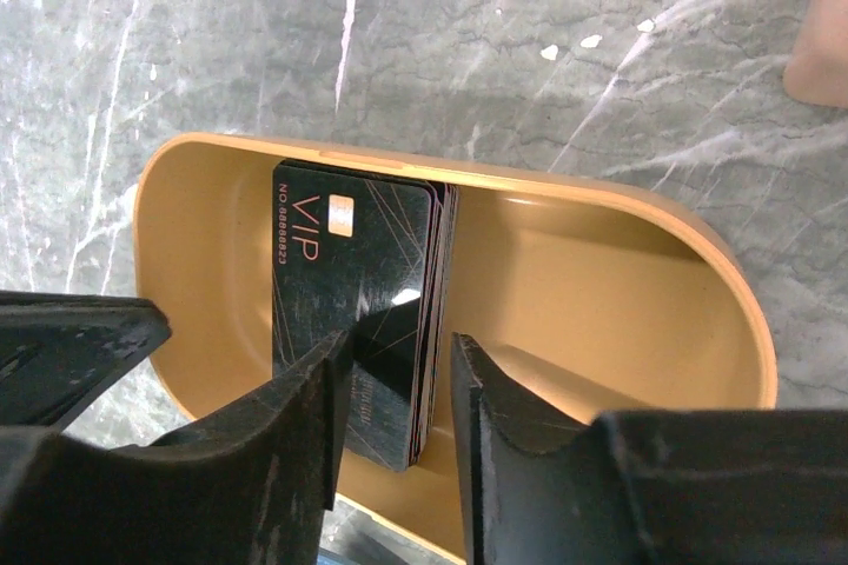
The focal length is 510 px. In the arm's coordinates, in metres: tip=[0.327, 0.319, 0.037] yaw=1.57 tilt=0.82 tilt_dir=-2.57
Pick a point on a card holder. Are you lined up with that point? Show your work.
Card holder: at (601, 297)
Going straight down, the gripper lands at: (401, 344)
Offset right in the picture ≈ 0.050 m
Offset up in the picture ≈ 0.015 m
Picture right, in the arm's axes = (cos(yaw), sin(yaw)) = (cos(1.57), sin(1.57)) = (0.001, 1.000)
Picture up, in the arm's axes = (-sin(yaw), cos(yaw)) = (-1.000, 0.001)
Move = offset right × picture right + offset up × picture up = 0.050 × (0.001, 1.000) + 0.015 × (-1.000, 0.001) = (-0.015, 0.050) m
New position = tip + move = (0.327, 0.319) + (-0.015, 0.050) = (0.312, 0.369) m
Length of the move = √((-0.015)² + 0.050²) = 0.052 m
Lined up (within 0.02 m)? 0.052 ≥ 0.02, so no
